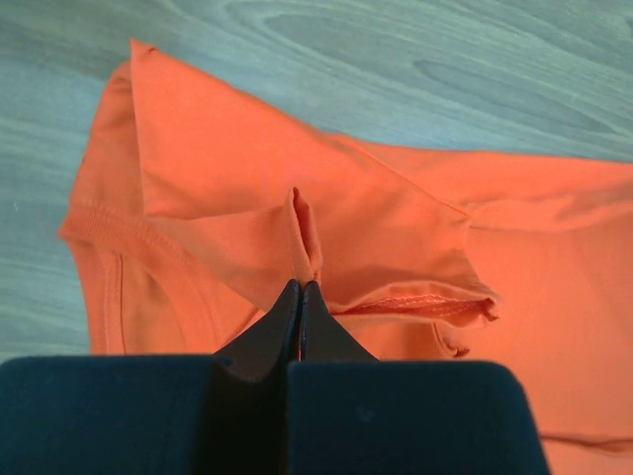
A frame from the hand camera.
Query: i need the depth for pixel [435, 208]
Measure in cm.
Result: Pixel [435, 208] sits about 25.1 centimeters away.
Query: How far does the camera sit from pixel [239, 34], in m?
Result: About 0.226 meters from the camera.
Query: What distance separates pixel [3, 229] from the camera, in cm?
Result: The depth is 22.2 centimeters.
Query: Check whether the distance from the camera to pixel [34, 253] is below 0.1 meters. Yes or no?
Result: no
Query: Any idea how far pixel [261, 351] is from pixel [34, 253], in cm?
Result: About 21.4 centimeters, straight-line.
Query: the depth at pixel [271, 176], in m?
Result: The depth is 0.229 meters.
